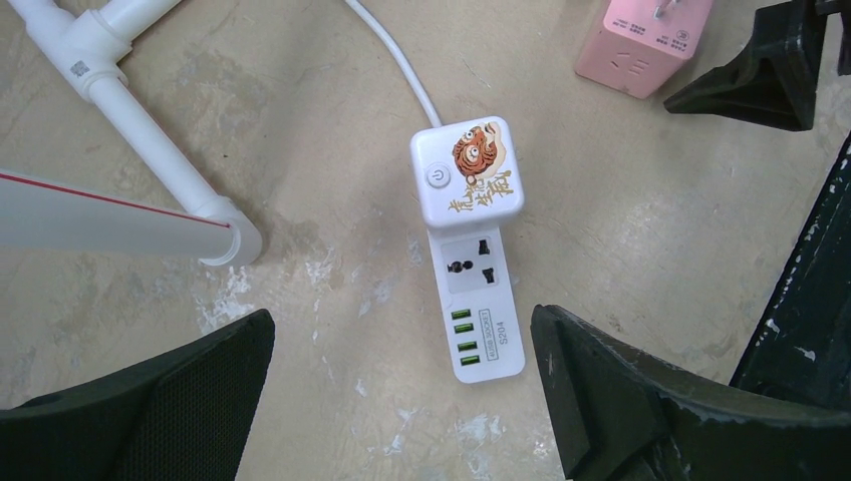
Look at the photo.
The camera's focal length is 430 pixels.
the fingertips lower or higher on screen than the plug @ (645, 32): Lower.
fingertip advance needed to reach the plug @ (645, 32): 19.4 cm.
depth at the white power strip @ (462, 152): 23.4 cm.
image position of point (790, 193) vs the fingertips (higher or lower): Higher.
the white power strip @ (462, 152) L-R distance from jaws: Right: 2.5 cm.
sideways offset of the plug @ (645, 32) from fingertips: Right: 14.2 cm.
